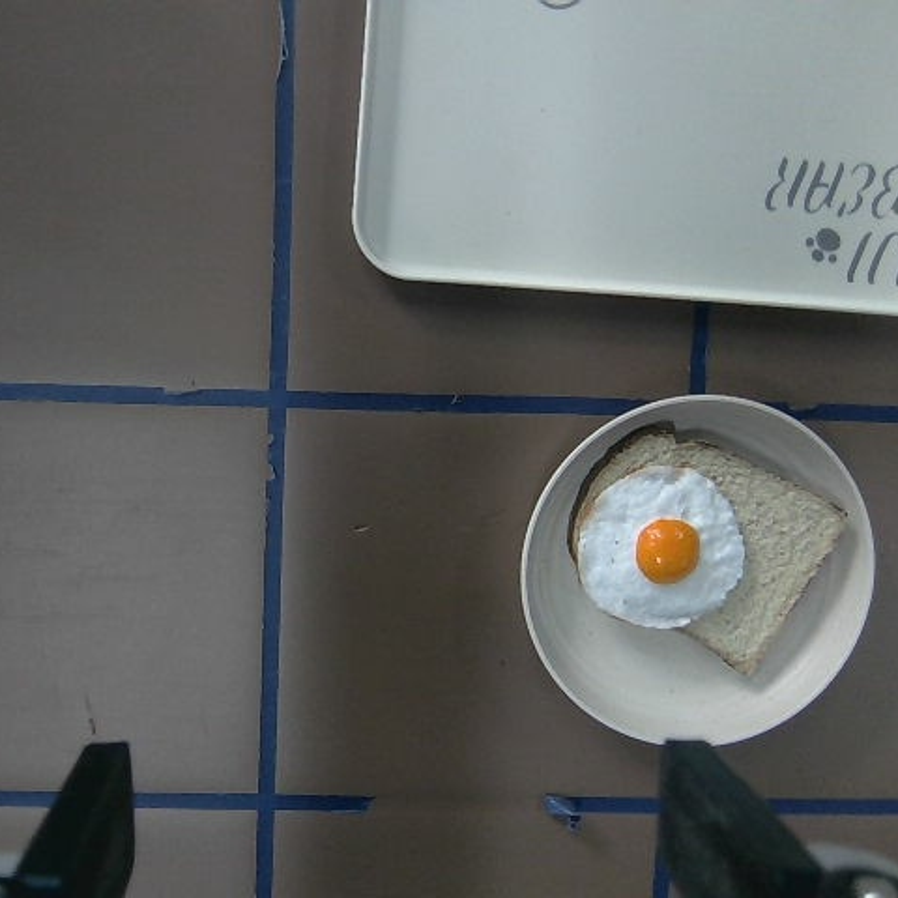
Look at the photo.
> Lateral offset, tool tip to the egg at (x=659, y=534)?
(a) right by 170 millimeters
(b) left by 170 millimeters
(a) right by 170 millimeters
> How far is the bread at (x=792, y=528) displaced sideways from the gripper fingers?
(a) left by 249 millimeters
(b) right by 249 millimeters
(b) right by 249 millimeters
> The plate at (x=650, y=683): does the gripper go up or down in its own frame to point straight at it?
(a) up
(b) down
(b) down
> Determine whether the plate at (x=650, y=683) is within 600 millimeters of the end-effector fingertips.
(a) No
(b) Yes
(b) Yes
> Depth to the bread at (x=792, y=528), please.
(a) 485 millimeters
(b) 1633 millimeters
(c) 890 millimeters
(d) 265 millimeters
(a) 485 millimeters
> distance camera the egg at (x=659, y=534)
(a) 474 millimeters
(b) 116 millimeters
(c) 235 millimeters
(a) 474 millimeters
